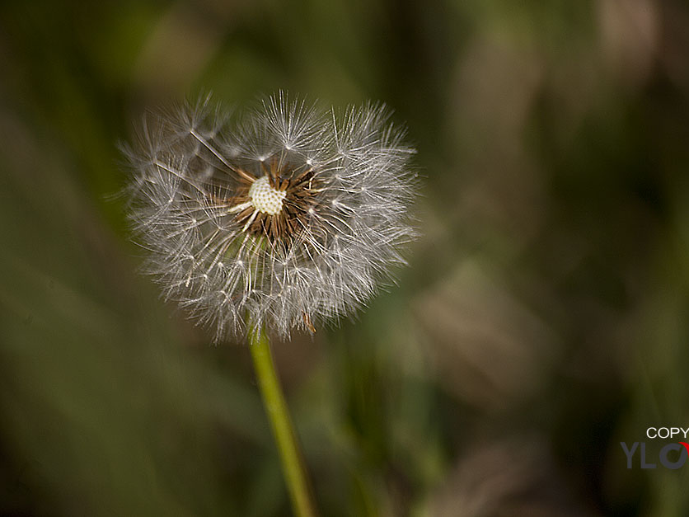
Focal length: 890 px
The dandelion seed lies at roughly 13.1 cm from the camera.
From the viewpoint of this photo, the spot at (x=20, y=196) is 18.7 cm away.
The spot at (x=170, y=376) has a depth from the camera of 17.7 cm.
